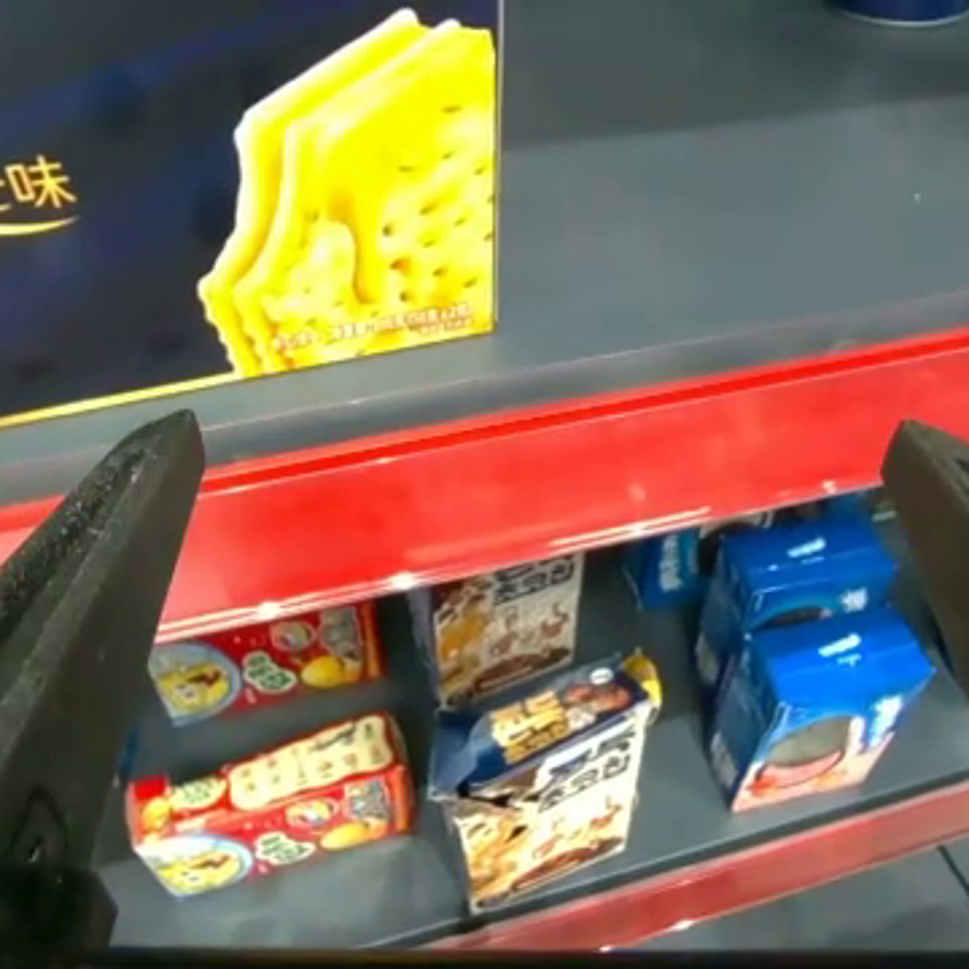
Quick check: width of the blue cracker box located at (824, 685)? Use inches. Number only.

4.9

